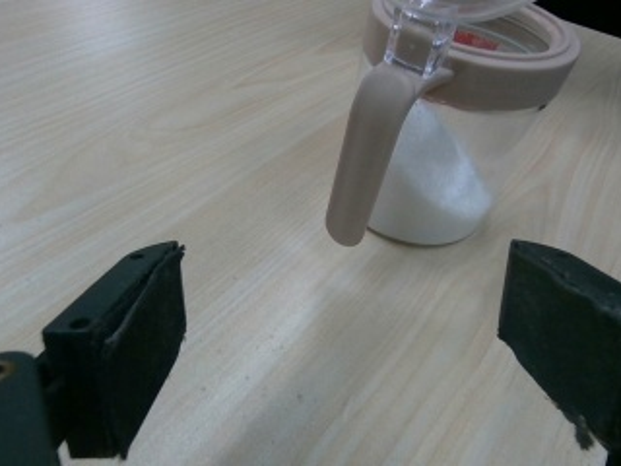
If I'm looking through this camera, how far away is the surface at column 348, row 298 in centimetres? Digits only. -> 18.0
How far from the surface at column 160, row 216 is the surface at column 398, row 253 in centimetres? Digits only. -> 11.4
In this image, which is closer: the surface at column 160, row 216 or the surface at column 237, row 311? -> surface at column 237, row 311
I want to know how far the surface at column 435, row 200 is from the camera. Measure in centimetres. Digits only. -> 18.8
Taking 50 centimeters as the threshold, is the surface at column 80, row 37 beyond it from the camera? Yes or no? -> no
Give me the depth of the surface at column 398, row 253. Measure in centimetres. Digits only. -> 20.0
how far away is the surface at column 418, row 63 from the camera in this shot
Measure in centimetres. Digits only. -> 12.8
